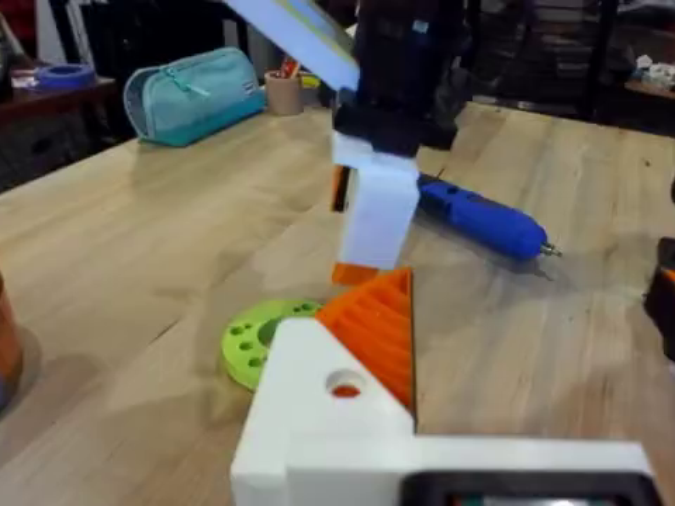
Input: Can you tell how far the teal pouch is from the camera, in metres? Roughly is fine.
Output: 0.72 metres.
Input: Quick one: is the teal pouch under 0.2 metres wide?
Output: Yes.
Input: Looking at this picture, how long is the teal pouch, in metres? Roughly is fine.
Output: 0.21 metres.
